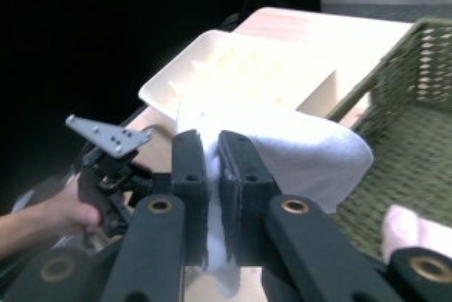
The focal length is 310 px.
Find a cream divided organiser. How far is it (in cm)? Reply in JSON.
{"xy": [243, 69], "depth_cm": 54.6}
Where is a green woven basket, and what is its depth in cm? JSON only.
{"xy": [421, 125], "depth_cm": 37.1}
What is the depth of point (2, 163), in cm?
129.4
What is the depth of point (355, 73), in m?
0.477
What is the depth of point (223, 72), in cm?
55.6
